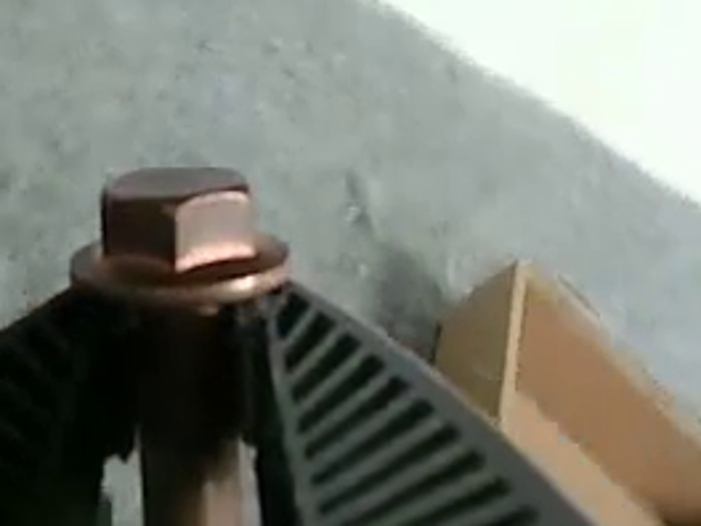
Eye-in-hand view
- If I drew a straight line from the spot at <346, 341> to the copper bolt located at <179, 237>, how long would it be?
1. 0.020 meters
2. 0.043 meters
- 1.
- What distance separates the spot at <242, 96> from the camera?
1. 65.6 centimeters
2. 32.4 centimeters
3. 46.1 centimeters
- 3.
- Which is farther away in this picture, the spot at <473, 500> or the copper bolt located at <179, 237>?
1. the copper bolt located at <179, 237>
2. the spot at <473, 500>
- 1.
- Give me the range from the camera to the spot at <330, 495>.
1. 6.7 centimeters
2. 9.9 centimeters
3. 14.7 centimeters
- 2.
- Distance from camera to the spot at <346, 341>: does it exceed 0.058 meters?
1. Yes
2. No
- 1.
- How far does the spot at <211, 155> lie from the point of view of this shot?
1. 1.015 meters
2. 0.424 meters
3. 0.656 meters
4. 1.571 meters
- 2.
